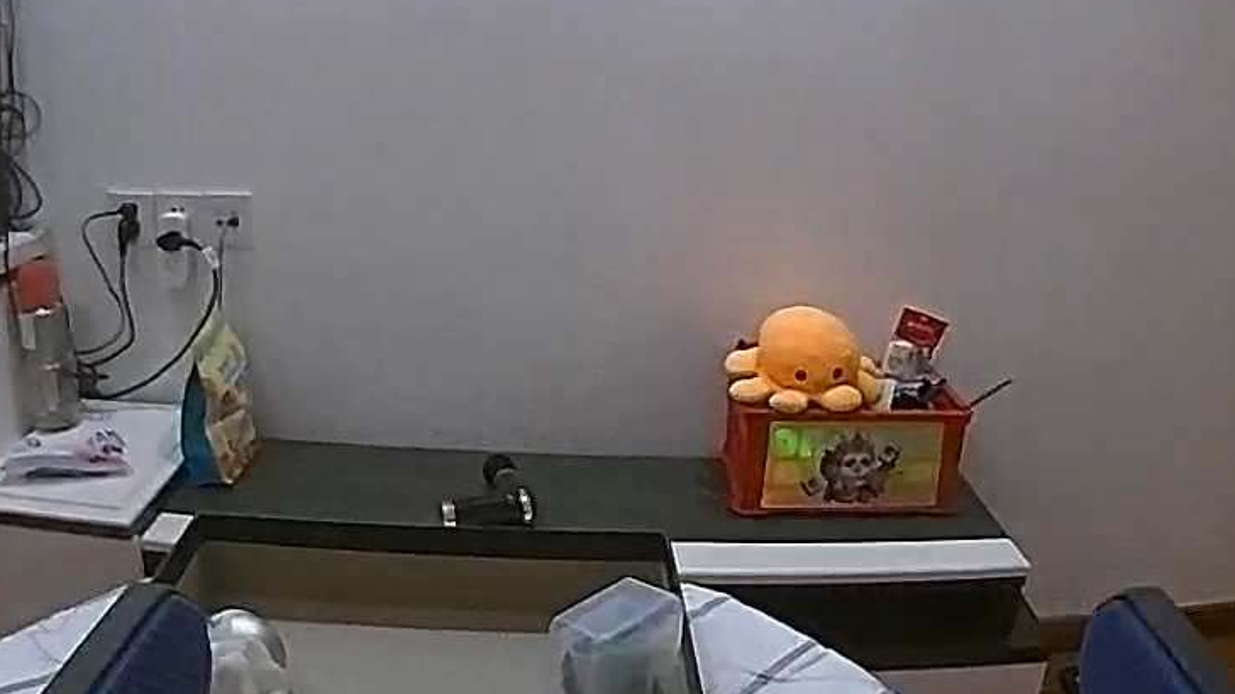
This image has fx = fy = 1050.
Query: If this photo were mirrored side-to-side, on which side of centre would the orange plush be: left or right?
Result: Left
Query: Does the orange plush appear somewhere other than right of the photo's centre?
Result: No
